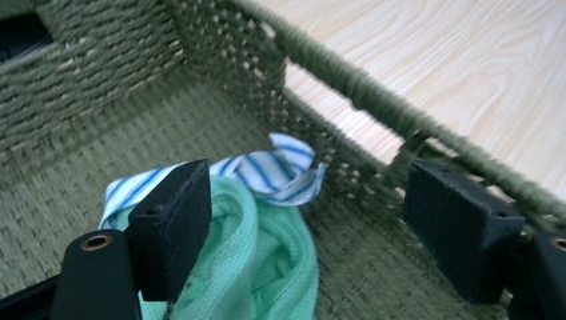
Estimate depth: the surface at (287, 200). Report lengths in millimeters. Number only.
176
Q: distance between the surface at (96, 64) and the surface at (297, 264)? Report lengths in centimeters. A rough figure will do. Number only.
23
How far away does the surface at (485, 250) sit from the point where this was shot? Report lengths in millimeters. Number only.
68
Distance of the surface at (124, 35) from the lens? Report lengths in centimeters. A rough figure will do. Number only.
24
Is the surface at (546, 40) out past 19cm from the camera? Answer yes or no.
yes
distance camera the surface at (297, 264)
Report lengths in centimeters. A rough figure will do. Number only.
18
